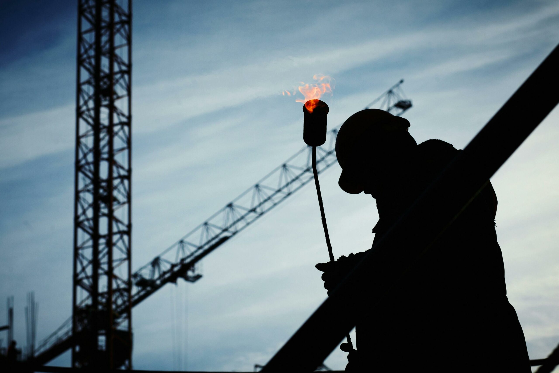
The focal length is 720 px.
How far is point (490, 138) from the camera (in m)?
1.307
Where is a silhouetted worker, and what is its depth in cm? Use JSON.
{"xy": [441, 279], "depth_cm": 200.1}
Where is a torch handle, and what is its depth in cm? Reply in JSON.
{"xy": [323, 220], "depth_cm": 251.2}
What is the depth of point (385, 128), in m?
2.418
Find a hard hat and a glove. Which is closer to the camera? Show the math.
Hard hat: at (367, 142), depth ≈ 244.8 cm
Glove: at (337, 269), depth ≈ 210.2 cm
Depths: 210.2 < 244.8
Answer: glove
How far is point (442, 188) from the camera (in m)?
1.323
